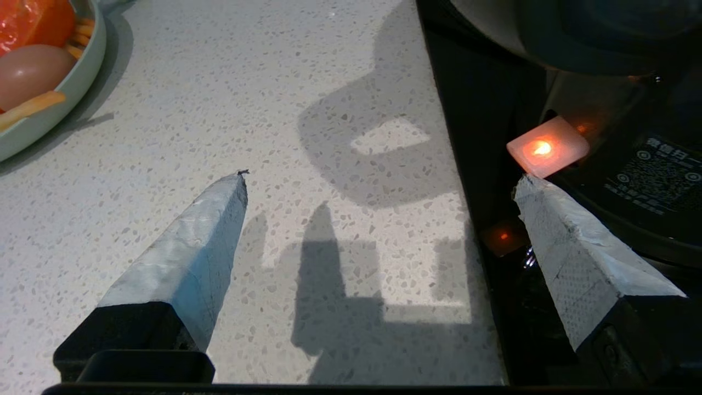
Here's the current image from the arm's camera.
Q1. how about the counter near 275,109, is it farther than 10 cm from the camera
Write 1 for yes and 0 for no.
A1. 1

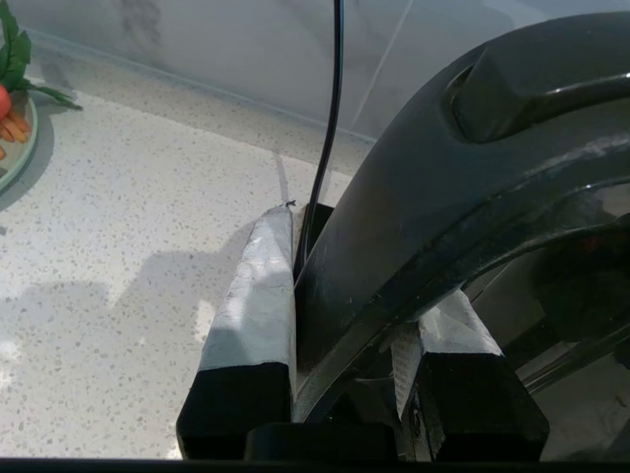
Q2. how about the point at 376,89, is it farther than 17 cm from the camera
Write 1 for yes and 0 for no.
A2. 1

